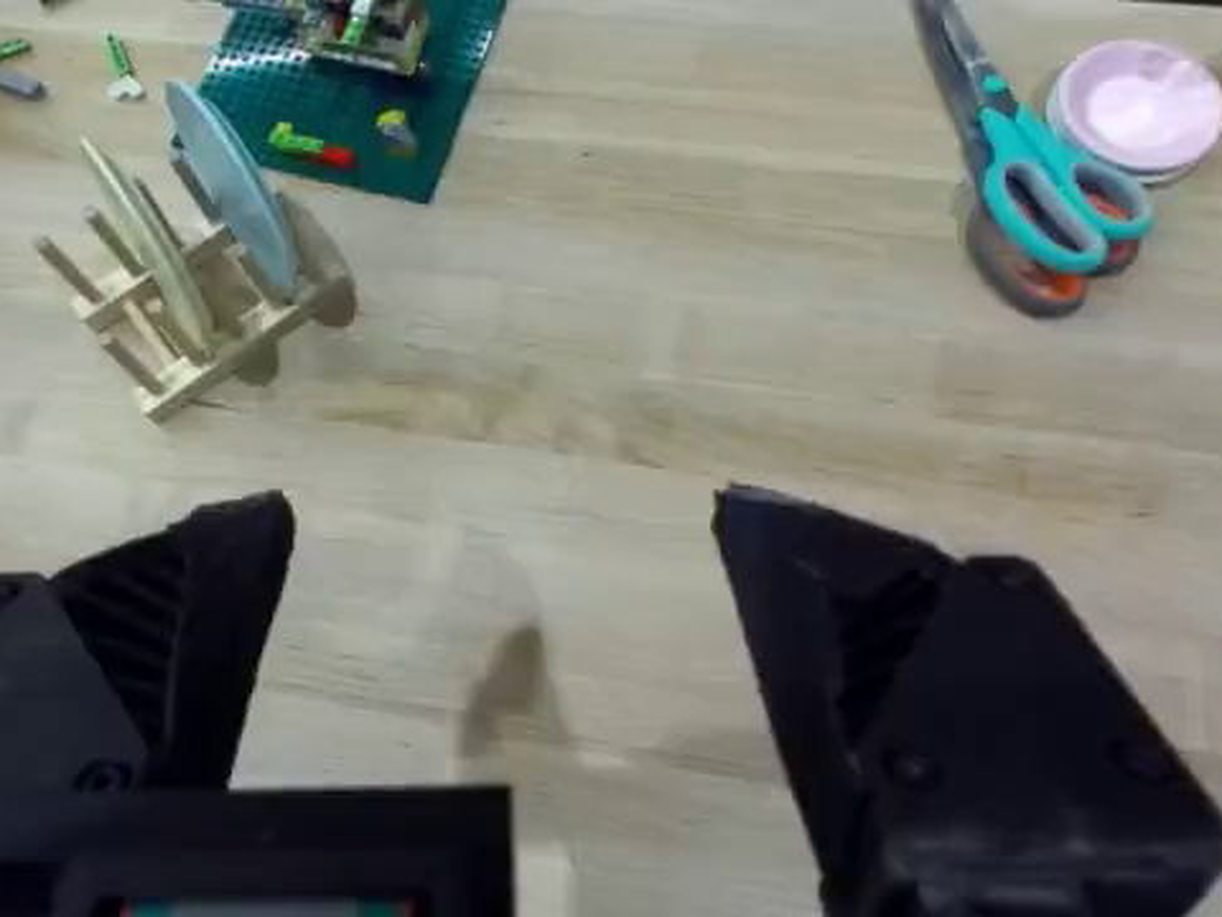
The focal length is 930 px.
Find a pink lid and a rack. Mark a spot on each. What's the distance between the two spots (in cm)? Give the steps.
Pink lid: at (1136, 108), depth ≈ 48.6 cm
Rack: at (182, 322), depth ≈ 44.2 cm
Gap in the image plane ≈ 49.8 cm
Depth gap = 48.6 - 44.2 = 4.4 cm
Distance = √(gap in the image plane² + depth gap²) = √(49.8² + 4.4²) = 50.0 cm
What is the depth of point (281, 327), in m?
0.49
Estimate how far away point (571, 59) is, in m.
0.55
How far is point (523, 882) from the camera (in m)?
0.40
